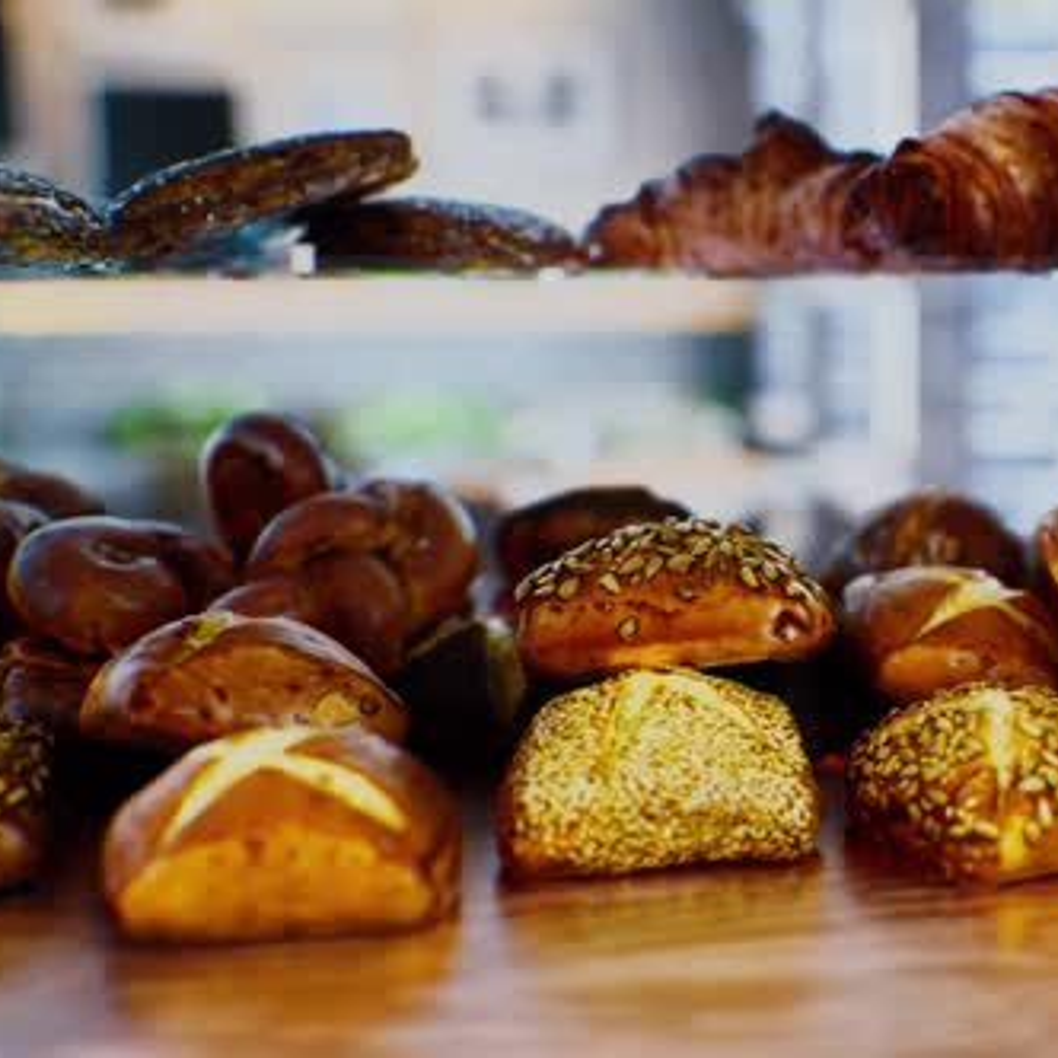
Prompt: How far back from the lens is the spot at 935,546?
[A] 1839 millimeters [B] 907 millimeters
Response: B

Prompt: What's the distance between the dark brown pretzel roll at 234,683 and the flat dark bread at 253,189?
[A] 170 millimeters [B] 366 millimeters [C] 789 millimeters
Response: A

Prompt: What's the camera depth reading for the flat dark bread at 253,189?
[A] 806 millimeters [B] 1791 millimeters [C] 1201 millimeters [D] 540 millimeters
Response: A

